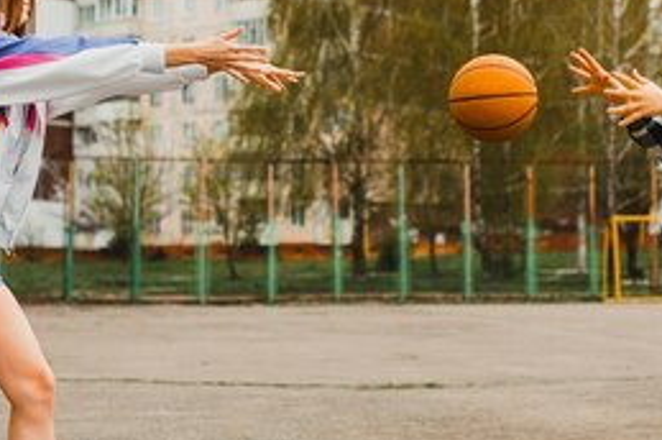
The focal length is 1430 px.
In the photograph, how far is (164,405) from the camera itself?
30.7ft

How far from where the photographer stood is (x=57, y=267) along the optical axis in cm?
2709

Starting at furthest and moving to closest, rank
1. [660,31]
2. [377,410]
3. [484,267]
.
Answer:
[660,31]
[484,267]
[377,410]

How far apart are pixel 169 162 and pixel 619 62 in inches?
544

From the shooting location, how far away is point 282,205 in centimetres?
2917

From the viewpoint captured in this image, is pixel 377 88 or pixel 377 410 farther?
pixel 377 88

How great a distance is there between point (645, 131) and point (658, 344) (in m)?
11.2

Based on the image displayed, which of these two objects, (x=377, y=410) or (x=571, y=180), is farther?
(x=571, y=180)

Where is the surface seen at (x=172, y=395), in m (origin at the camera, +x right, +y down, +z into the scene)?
(-1.09, 1.21, 10.02)

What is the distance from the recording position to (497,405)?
9.32m

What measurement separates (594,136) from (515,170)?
10.3ft

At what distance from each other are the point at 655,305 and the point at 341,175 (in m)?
9.13

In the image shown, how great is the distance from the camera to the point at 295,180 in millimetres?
29847

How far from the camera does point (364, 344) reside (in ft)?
51.0

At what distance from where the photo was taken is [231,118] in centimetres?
3743

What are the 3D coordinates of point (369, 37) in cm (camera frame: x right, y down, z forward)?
(100, -476, 3708)

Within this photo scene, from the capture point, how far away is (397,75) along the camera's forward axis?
119 ft

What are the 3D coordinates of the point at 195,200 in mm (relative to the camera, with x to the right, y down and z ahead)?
(-2599, -374, 27703)

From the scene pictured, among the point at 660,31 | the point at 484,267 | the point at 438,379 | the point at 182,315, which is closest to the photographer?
the point at 438,379

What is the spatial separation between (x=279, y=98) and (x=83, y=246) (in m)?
10.6

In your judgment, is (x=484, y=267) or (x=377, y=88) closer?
(x=484, y=267)

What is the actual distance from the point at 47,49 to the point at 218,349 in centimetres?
1095

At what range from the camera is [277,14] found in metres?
37.6
